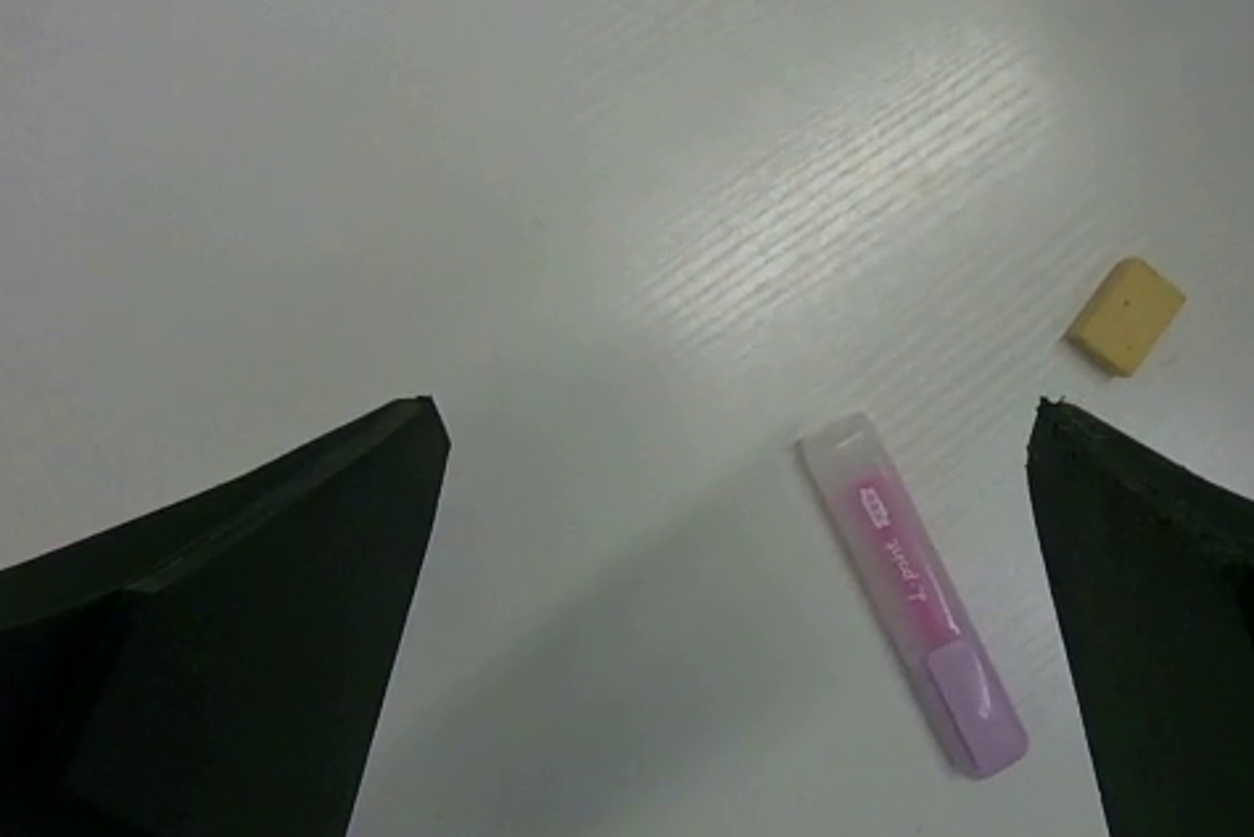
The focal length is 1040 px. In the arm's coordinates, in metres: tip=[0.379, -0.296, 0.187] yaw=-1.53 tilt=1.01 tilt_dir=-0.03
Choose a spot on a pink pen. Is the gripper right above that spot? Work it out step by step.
Pink pen: pixel (877, 521)
Where the gripper would land: (686, 431)
Error right in the picture ≈ 0.058 m
Error up in the picture ≈ -0.027 m
Picture right, in the arm's axes = (cos(yaw), sin(yaw)) = (cos(-1.53), sin(-1.53)) = (0.041, -0.999)
Picture up, in the arm's axes = (-sin(yaw), cos(yaw)) = (0.999, 0.041)
Move = error right * picture right + error up * picture up = 0.058 * (0.041, -0.999) + (-0.027) * (0.999, 0.041) = (-0.025, -0.059) m
Goal = tip + move = (0.379, -0.296) + (-0.025, -0.059) = (0.354, -0.355) m
Distance to move = sqrt((-0.025)^2 + (-0.059)^2) = 0.064 m
Lined up (within 0.02 m)? 0.064 >= 0.02, so no
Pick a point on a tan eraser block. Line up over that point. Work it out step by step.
Tan eraser block: pixel (1123, 320)
Where the gripper would land: (686, 431)
Error right in the picture ≈ 0.136 m
Error up in the picture ≈ 0.033 m
Picture right, in the arm's axes = (cos(yaw), sin(yaw)) = (cos(-1.53), sin(-1.53)) = (0.041, -0.999)
Picture up, in the arm's axes = (-sin(yaw), cos(yaw)) = (0.999, 0.041)
Move = error right * picture right + error up * picture up = 0.136 * (0.041, -0.999) + 0.033 * (0.999, 0.041) = (0.039, -0.135) m
Goal = tip + move = (0.379, -0.296) + (0.039, -0.135) = (0.418, -0.431) m
Distance to move = sqrt(0.039^2 + (-0.135)^2) = 0.141 m
Lined up to begin with (within 0.02 m)? 0.141 >= 0.02, so no
